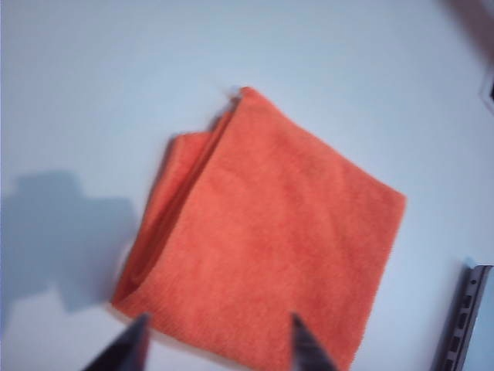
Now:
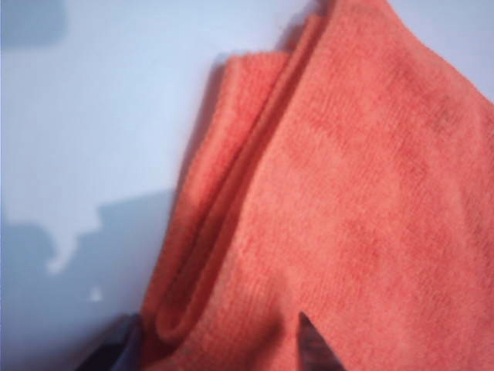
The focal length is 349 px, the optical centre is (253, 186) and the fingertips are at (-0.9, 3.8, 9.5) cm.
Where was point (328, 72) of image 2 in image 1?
[233, 141]
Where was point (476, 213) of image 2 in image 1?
[341, 228]
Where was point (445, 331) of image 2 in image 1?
[321, 303]
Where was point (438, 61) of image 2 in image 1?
[307, 136]
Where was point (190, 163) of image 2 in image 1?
[154, 190]
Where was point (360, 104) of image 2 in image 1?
[256, 159]
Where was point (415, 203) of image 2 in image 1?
[296, 219]
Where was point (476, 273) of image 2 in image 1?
[343, 267]
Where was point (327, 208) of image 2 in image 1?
[236, 217]
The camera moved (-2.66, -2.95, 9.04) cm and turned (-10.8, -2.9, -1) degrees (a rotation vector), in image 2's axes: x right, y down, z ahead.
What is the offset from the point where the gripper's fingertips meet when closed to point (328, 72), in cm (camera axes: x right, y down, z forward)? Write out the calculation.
Same point in image 1: (233, 141)
Lens distortion: small
Without the rotation = (233, 141) rotated by (10.8, 2.9, 1) degrees = (252, 72)
Parallax in x = 252 - 328 = -76 px
Pixels from centre = 252 - 253 = -1 px
Depth = (focal length * move right - pixels from centre * move ahead) / parallax = (349 * (-2.66) - (-1) * 9.04) / (-76) = (-928.34 - (-9.04)) / (-76) = -919.3 / (-76) = 12.1 cm
Right of the camera = (x - centre x) * depth / focal length = (328 - 253) * 12.1 / 349 = 2.6 cm
Down from the camera = (y - centre y) * depth / focal length = (72 - 186) * 12.1 / 349 = -4.0 cm
Offset = (right, down, depth) - fingertips = (2.6, -4.0, 12.1) - (-0.9, 3.8, 9.5) = (3.5, -7.8, 2.6) cm
If I closed now, would that point be between the fingertips? no
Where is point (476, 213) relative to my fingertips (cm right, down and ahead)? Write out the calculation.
Same point in image 1: (341, 228)
Lens distortion: small
Without the rotation = (341, 228) rotated by (10.8, 2.9, 1) degrees = (359, 164)
Parallax in x = 359 - 476 = -117 px
Pixels from centre = 359 - 253 = 106 px
Depth = (focal length * move right - pixels from centre * move ahead) / parallax = (349 * (-2.66) - 106 * 9.04) / (-117) = (-928.34 - 958.24) / (-117) = -1886.58 / (-117) = 16.1 cm
Right of the camera = (x - centre x) * depth / focal length = (476 - 253) * 16.1 / 349 = 10.3 cm
Down from the camera = (y - centre y) * depth / focal length = (213 - 186) * 16.1 / 349 = 1.2 cm
Offset = (right, down, depth) - fingertips = (10.3, 1.2, 16.1) - (-0.9, 3.8, 9.5) = (11.2, -2.6, 6.6) cm
If I closed now, would that point be between the fingertips? no
